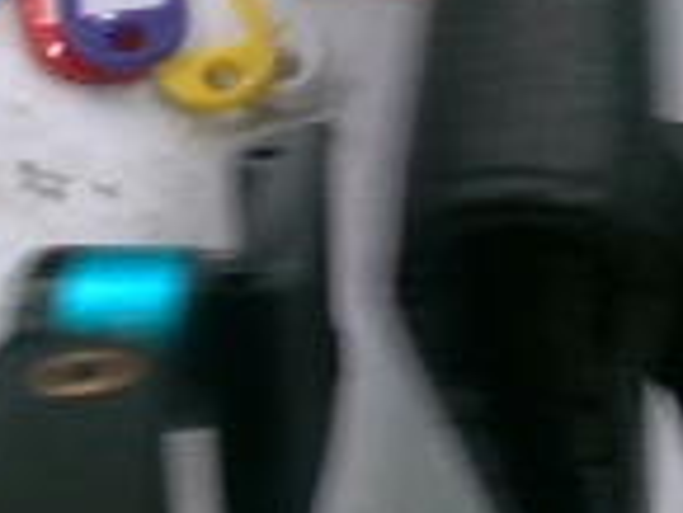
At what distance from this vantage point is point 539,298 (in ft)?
0.272

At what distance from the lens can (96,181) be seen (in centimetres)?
16.7

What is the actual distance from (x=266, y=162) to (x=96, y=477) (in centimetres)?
4.2

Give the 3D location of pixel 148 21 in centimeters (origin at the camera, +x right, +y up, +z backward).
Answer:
(-3.3, 4.1, -17.8)

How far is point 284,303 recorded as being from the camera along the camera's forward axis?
0.082 m

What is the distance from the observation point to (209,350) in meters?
0.085

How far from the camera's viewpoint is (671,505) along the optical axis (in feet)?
0.500

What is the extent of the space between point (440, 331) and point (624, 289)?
16mm

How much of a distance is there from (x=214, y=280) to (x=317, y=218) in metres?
0.012

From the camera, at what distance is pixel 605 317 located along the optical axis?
0.274 feet

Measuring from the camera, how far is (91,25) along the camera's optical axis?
0.177m

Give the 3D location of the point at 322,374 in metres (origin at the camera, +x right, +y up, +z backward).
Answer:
(-0.001, -0.010, -0.091)

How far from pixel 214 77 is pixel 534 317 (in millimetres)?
111

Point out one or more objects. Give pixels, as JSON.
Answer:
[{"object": "wallet", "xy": [539, 105]}]

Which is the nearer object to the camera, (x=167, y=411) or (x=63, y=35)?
(x=167, y=411)

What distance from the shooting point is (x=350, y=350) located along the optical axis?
6.21 inches
